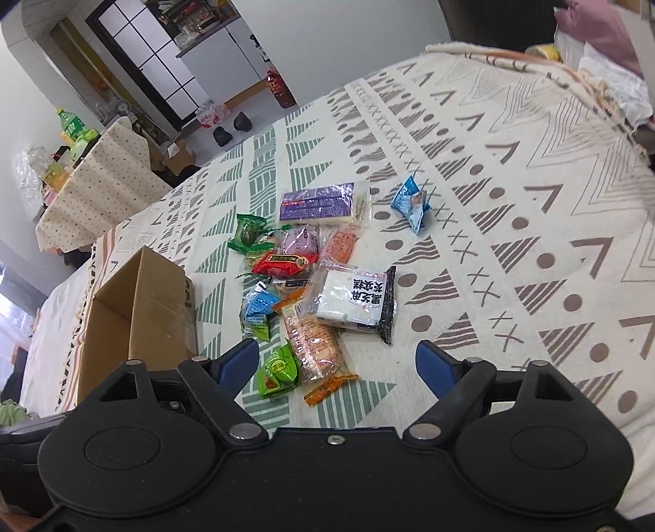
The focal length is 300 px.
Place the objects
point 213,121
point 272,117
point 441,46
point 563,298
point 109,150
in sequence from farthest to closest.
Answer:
1. point 213,121
2. point 272,117
3. point 109,150
4. point 441,46
5. point 563,298

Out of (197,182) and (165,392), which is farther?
(197,182)

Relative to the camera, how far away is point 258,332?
0.306 meters

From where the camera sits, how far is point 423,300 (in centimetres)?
25.2

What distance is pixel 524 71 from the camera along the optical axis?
311 millimetres

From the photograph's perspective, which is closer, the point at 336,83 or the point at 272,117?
the point at 336,83

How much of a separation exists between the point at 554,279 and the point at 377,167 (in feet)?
0.852

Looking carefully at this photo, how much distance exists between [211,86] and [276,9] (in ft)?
4.889

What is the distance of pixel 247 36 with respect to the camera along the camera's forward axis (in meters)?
1.929

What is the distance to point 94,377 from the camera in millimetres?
291

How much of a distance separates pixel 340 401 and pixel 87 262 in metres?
1.041

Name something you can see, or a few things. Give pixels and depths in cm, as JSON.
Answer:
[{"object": "empty cardboard box", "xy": [138, 314], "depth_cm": 26.9}, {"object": "white cake pack", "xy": [355, 303], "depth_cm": 24.9}, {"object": "red bar", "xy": [284, 262], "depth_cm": 31.1}, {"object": "blue pouch", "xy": [410, 203], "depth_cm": 29.0}, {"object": "green packet", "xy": [280, 370], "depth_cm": 24.4}, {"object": "purple pack", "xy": [317, 203], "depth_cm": 35.5}]

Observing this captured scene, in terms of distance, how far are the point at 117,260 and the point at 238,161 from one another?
0.436 metres

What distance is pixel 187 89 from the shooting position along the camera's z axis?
2.565 m

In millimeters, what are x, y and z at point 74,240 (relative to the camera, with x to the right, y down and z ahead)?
(-933, -100, 789)

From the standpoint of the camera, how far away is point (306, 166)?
46.1cm

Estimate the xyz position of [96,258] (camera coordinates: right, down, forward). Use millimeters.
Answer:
(-729, -31, 718)

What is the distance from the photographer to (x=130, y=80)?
224.5 centimetres
